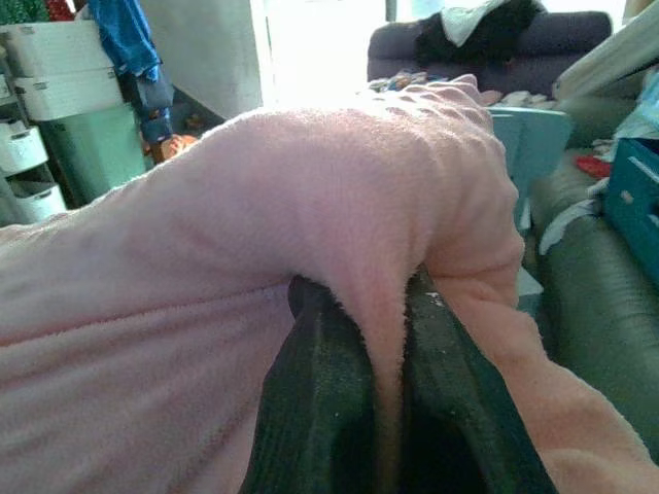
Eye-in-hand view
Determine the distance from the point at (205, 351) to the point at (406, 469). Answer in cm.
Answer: around 5.7 centimeters
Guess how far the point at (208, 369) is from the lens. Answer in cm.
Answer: around 9.9 centimeters
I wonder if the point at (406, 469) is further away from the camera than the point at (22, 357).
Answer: nope
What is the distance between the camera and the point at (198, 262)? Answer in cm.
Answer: around 9.8 centimeters
